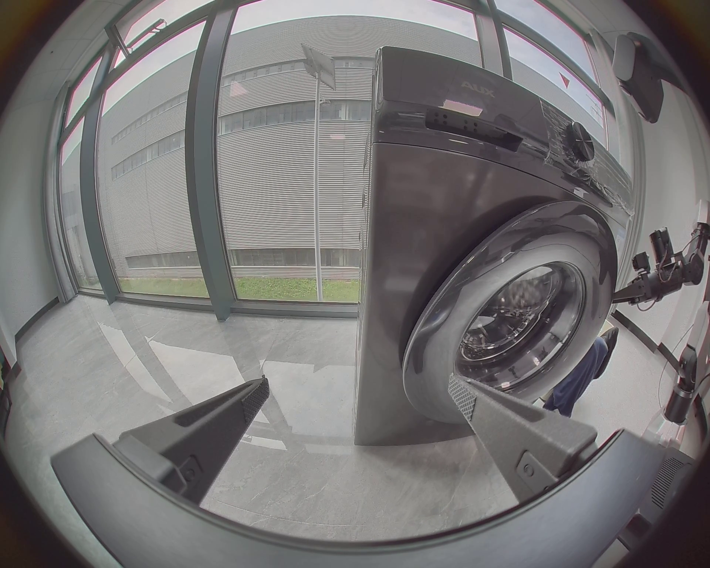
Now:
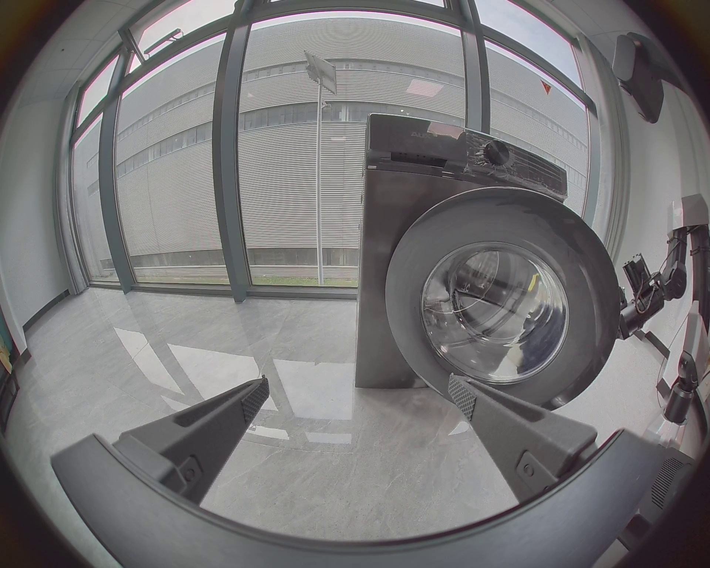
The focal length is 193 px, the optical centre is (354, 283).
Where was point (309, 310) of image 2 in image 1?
[301, 333]
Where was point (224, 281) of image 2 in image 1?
[206, 295]
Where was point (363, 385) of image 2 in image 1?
[364, 443]
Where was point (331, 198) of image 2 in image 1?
[325, 198]
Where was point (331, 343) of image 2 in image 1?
[326, 379]
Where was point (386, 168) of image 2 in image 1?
[415, 143]
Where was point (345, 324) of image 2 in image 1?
[342, 353]
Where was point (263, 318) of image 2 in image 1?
[247, 343]
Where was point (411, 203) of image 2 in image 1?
[458, 214]
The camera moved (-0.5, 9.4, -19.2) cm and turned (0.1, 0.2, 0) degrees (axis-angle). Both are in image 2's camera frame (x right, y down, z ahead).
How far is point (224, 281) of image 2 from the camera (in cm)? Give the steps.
Match in image 1: (206, 295)
Lens distortion: too large to triangulate
Estimated depth ≈ 128.4 cm
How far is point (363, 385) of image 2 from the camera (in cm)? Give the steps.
Match in image 1: (364, 443)
Lens distortion: too large to triangulate
Estimated depth ≈ 65.7 cm
